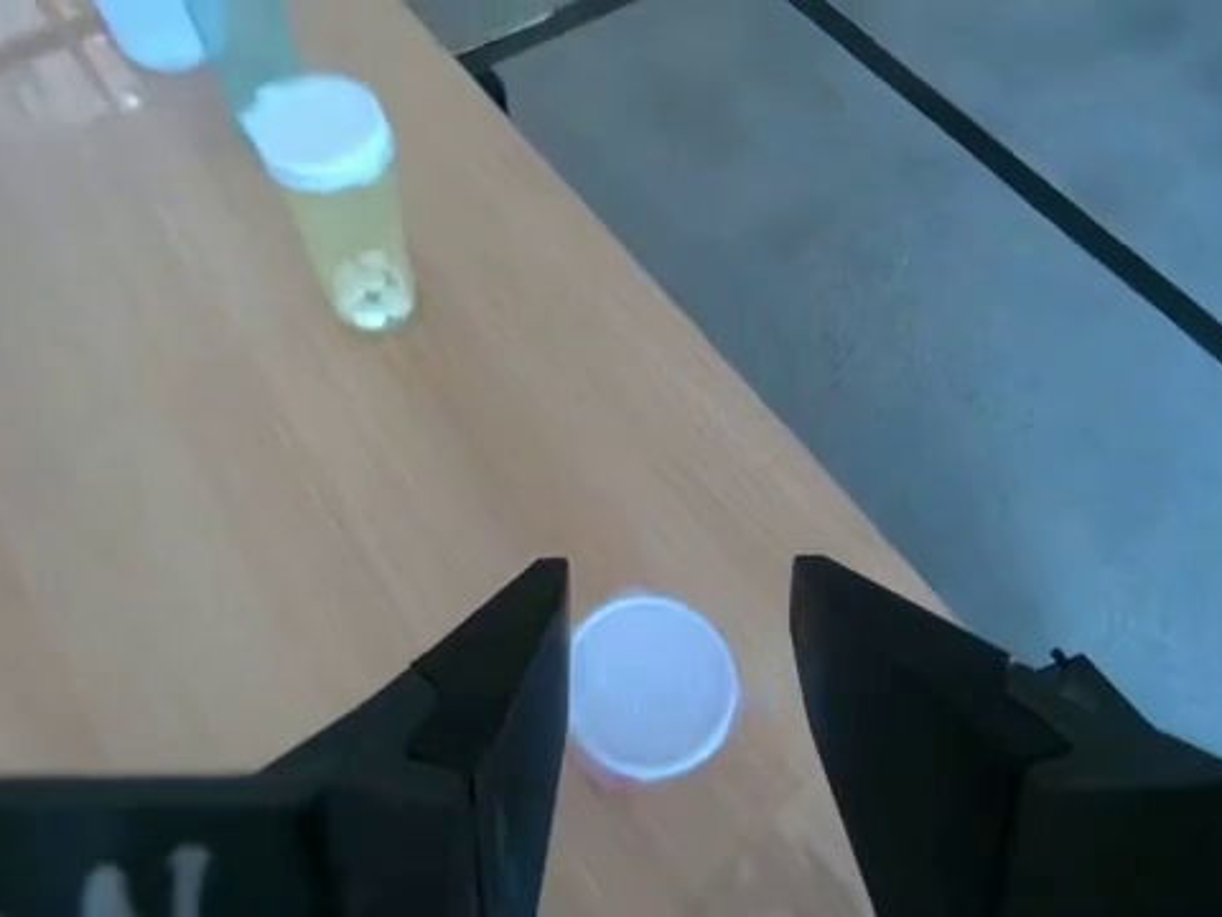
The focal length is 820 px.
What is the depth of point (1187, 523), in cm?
129.9
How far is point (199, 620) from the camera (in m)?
0.184
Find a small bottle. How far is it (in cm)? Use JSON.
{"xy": [314, 123], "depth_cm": 17.1}
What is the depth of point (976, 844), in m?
0.062
